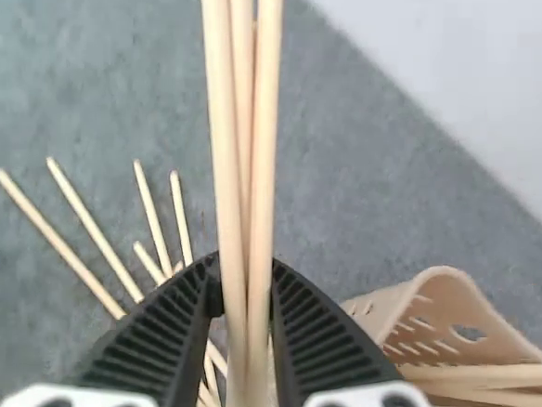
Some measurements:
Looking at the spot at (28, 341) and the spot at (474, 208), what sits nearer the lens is the spot at (28, 341).
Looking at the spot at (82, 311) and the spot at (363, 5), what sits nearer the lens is the spot at (82, 311).
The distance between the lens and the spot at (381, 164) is 35.3 centimeters.
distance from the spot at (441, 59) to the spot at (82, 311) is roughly 32.5 centimeters
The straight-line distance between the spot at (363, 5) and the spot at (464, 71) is 10.1 centimeters.
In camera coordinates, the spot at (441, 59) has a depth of 34.1 centimeters.
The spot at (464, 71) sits 33.5 centimeters from the camera.
